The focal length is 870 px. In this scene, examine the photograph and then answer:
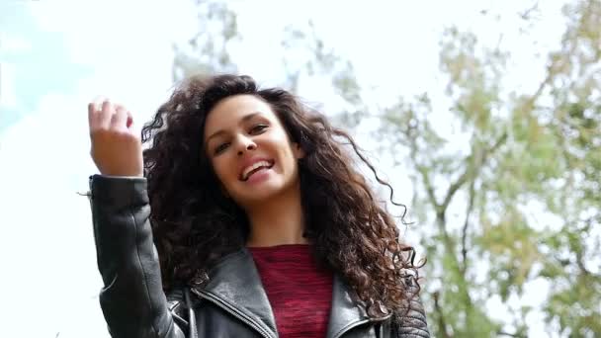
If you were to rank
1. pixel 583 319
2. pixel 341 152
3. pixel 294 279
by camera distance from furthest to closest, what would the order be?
pixel 583 319 > pixel 341 152 > pixel 294 279

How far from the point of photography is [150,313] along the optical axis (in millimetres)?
1448

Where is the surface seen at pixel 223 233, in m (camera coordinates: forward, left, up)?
(2.09, 0.18, -0.16)

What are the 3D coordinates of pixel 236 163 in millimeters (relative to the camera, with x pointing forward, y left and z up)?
(2037, 149, 13)

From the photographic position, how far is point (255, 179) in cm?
202

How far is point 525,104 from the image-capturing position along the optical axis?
9.20 m

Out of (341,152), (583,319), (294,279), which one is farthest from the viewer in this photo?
(583,319)

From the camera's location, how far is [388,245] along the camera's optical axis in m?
2.15

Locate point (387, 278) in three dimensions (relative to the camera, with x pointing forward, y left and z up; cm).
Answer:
(204, -21, -26)

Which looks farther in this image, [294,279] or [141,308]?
[294,279]

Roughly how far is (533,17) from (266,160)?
7.81 m

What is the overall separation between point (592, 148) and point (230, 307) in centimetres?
820

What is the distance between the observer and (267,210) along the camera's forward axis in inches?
82.0

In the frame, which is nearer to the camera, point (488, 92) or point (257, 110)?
point (257, 110)

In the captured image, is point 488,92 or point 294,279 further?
point 488,92

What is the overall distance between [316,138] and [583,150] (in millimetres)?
7683

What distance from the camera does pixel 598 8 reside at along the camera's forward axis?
29.5ft

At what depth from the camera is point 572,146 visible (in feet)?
30.6

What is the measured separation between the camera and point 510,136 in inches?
359

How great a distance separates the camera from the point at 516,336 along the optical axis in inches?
348

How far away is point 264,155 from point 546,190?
7482 millimetres

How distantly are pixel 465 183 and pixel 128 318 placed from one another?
8391 mm

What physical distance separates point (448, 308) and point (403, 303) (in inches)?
276
